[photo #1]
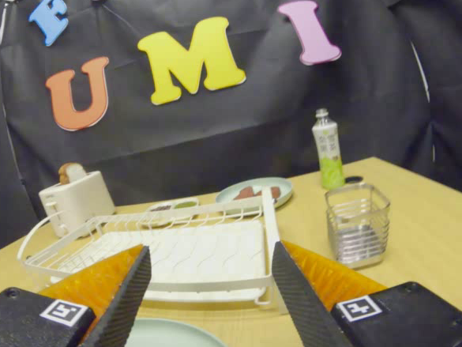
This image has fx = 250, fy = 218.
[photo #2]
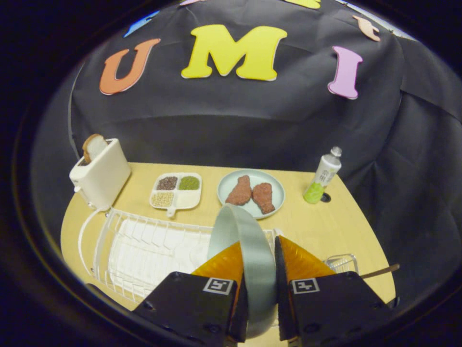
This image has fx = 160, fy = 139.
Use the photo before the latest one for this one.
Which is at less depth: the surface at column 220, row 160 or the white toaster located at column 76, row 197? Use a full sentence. Pretty sure it's the white toaster located at column 76, row 197.
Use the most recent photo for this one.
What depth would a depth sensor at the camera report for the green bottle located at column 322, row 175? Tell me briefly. Roughly 37.3 cm from the viewpoint.
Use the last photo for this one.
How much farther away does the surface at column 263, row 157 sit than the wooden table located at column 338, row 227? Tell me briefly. The surface at column 263, row 157 is 32.0 cm farther back.
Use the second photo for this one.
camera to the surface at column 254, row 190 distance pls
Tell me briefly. Looks like 48.4 cm.
